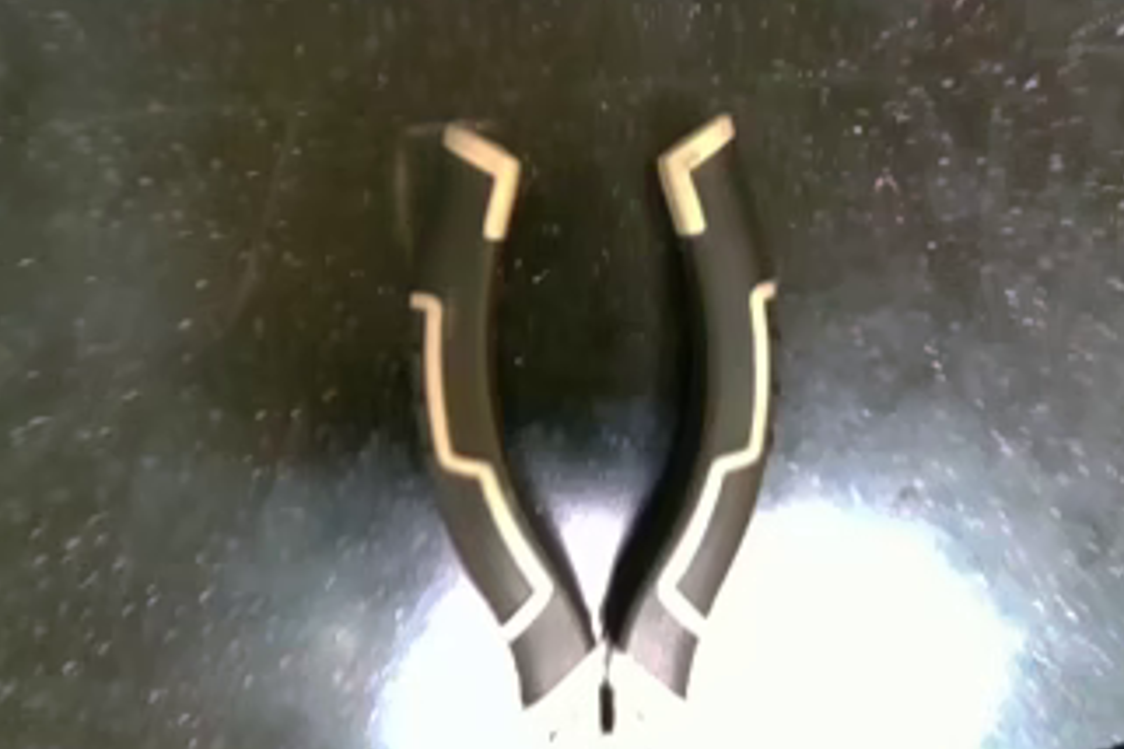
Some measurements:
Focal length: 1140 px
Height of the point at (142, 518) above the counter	0.0 cm
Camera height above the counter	19.0 cm
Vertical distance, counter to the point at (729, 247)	1.6 cm
